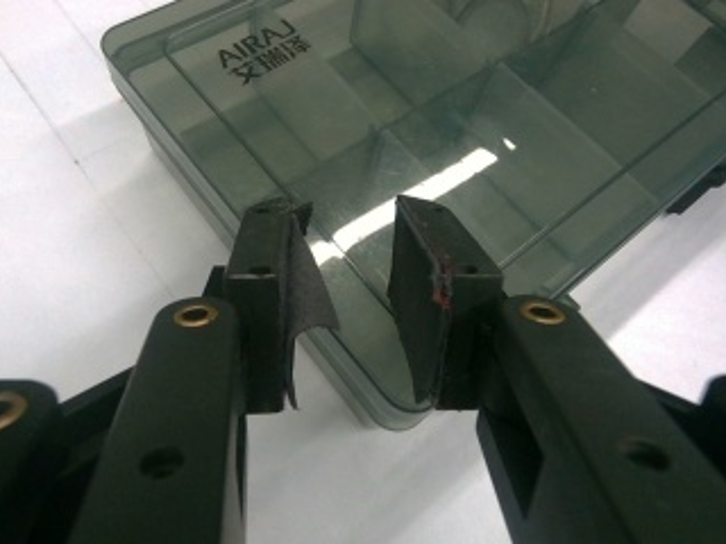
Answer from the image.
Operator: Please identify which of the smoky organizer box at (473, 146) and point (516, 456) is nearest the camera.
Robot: point (516, 456)
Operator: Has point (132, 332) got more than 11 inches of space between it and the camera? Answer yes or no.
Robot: No.
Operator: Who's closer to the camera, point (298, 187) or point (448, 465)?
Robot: point (298, 187)
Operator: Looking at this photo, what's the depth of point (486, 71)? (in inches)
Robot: 6.2
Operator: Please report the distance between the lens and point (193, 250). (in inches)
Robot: 6.3
